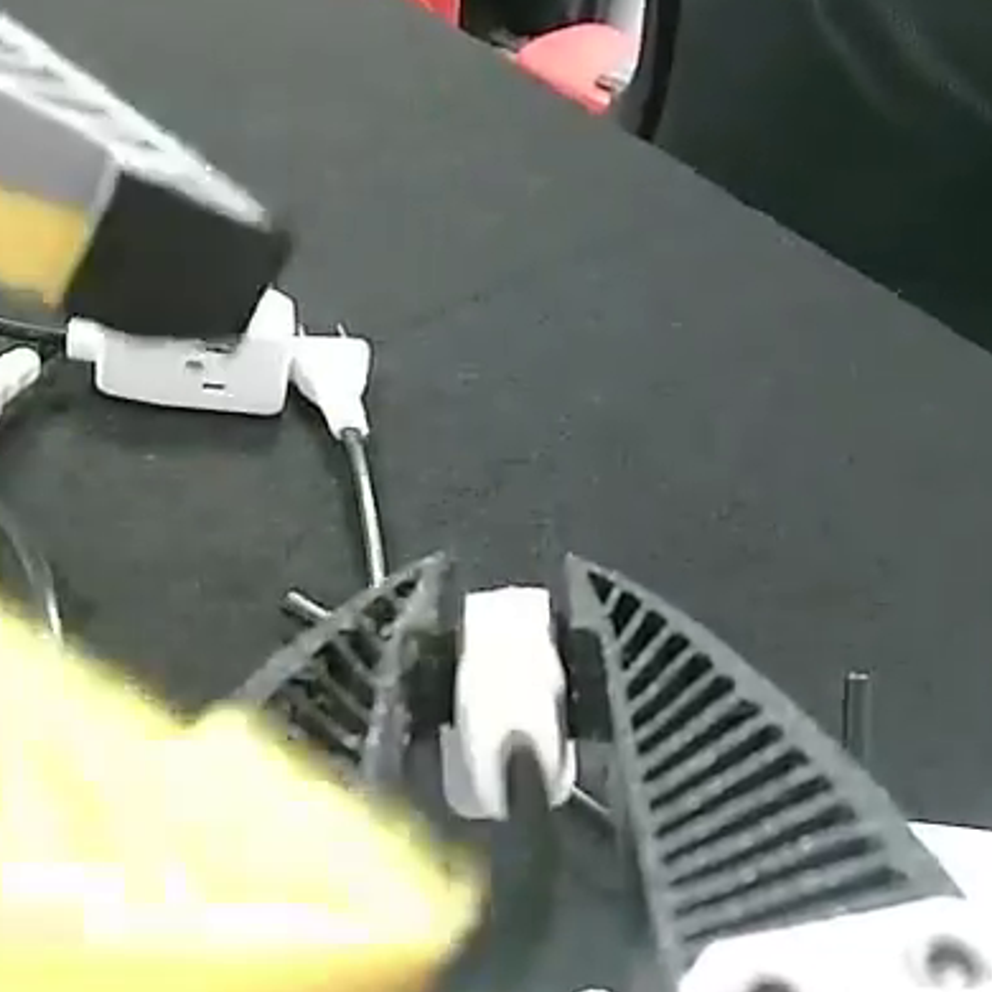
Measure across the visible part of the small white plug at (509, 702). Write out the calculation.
True size: about 1.2 cm
Edge pixels: (454, 707), (566, 698)
Size in pixels = sqrt((566 - 454)^2 + (707 - 698)^2) = 112 px
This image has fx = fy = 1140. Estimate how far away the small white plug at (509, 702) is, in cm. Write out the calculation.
Distance from the camera = focal length * true size / size in pixels = 1140 * 1.2 / 112 = 12.2 cm
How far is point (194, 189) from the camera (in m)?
0.091
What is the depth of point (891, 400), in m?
0.401
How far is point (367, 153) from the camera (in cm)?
44.7
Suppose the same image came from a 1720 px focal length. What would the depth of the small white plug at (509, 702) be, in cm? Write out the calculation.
Distance from the camera = focal length * true size / size in pixels = 1720 * 1.2 / 112 = 18.4 cm
